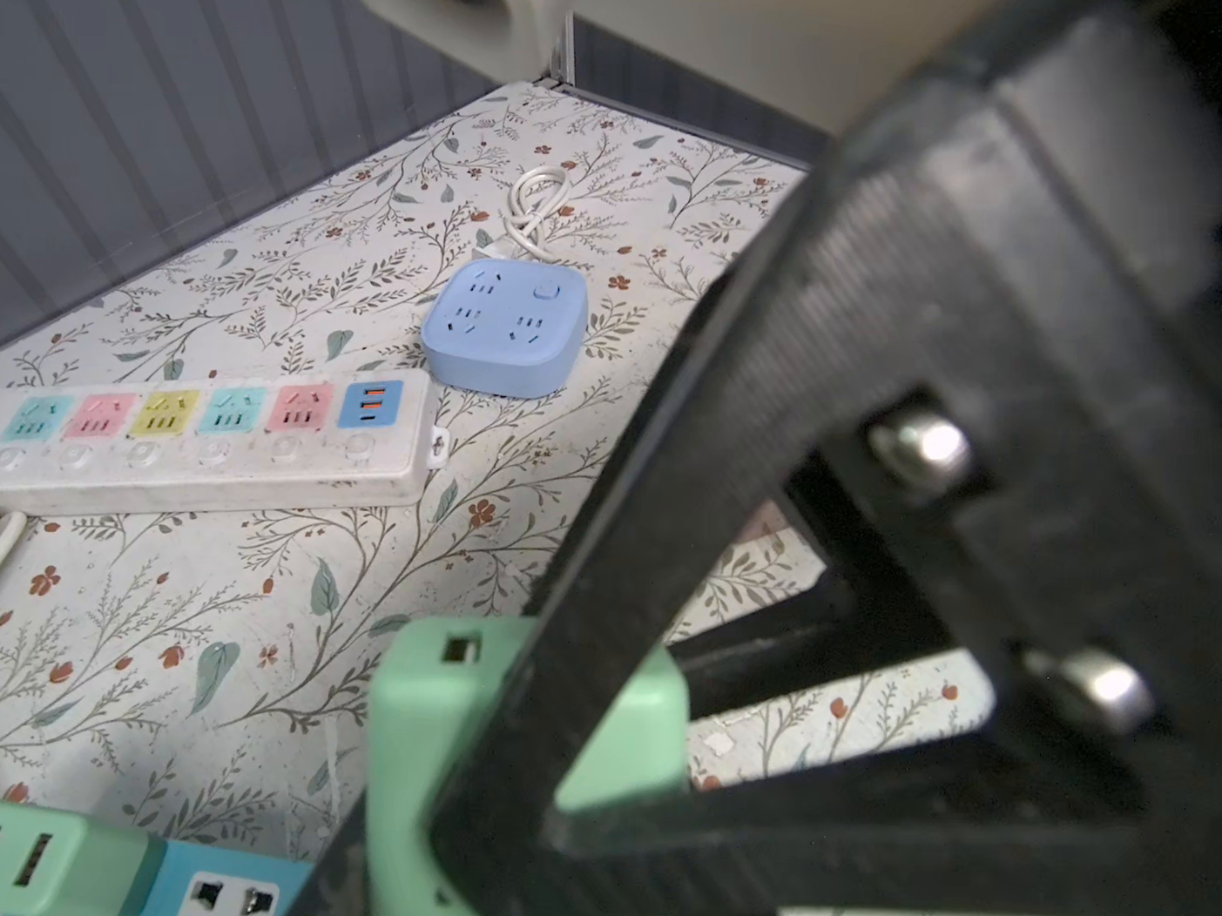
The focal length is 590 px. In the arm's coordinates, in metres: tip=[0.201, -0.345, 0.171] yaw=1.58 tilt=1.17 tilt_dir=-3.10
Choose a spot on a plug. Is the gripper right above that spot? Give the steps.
Plug: at (413, 721)
Where the gripper would land: (520, 815)
Gap right in the picture ≈ -0.010 m
Gap up in the picture ≈ 0.002 m
Picture right, in the arm's axes = (cos(yaw), sin(yaw)) = (cos(1.58), sin(1.58)) = (-0.009, 1.000)
Picture up, in the arm's axes = (-sin(yaw), cos(yaw)) = (-1.000, -0.009)
Move = gap right × picture right + gap up × picture up = -0.010 × (-0.009, 1.000) + 0.002 × (-1.000, -0.009) = (-0.002, -0.010) m
Target = tip + move = (0.201, -0.345) + (-0.002, -0.010) = (0.199, -0.355) m
Distance to move = √((-0.002)² + (-0.010)²) = 0.010 m
Lined up (within 0.02 m)? 0.010 < 0.02, so yes
